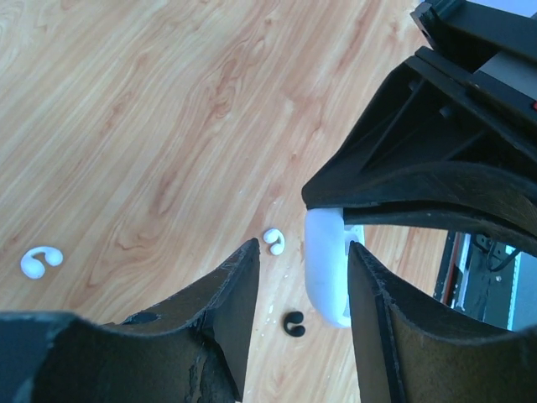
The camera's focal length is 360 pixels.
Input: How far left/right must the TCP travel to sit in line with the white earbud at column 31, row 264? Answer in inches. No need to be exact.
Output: Probably 9in left.
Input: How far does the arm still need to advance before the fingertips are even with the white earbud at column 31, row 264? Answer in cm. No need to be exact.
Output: 6cm ahead.
